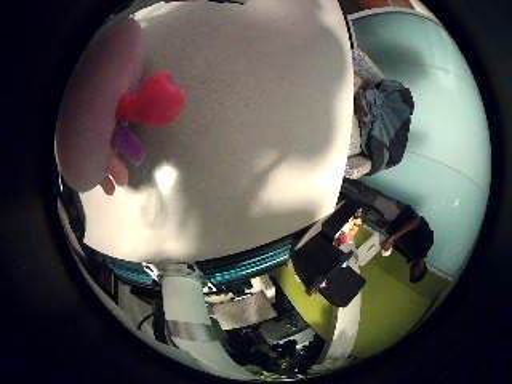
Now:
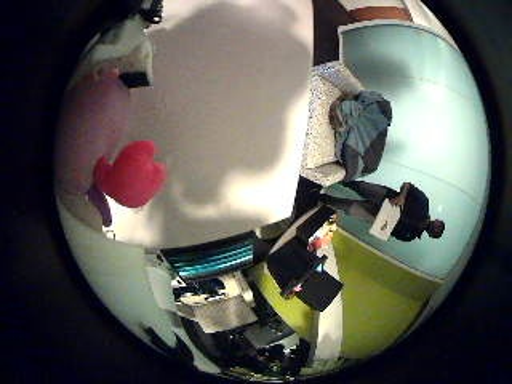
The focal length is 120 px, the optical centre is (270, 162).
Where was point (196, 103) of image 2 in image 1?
[245, 77]
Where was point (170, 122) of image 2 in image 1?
[211, 100]
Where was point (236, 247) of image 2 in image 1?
[273, 248]
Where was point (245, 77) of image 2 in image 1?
[297, 54]
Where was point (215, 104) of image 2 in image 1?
[268, 81]
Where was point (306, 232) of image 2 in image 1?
[332, 228]
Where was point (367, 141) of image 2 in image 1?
[391, 131]
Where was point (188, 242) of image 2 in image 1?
[228, 250]
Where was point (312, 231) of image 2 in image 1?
[338, 226]
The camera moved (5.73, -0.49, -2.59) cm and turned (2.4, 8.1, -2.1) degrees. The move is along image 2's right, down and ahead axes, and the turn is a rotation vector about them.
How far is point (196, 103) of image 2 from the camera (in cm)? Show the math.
In image 1: (245, 77)
Lens distortion: too large to triangulate
Depth by eye ≈ 12.4 cm
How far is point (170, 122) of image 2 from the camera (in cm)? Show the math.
In image 1: (211, 100)
Lens distortion: too large to triangulate
Depth by eye ≈ 11.3 cm
